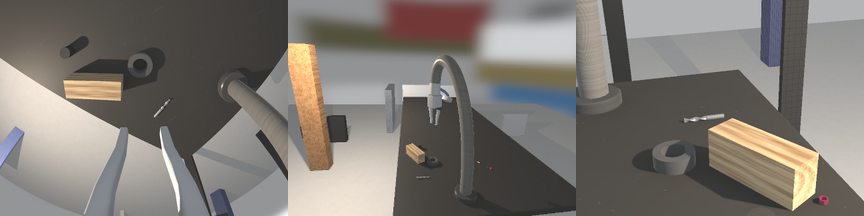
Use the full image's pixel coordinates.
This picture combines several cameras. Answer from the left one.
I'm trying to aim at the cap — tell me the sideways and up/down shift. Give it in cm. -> 16.3 centimeters to the left, 4.9 centimeters up
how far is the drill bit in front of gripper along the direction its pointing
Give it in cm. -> ~22.6 centimeters
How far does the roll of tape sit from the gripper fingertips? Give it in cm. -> ~21.3 centimeters
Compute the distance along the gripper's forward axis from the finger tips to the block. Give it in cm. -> ~17.5 centimeters
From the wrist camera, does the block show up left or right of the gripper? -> left
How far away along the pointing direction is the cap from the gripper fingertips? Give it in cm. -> ~19.7 centimeters
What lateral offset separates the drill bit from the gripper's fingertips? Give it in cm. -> 4.8 centimeters to the right
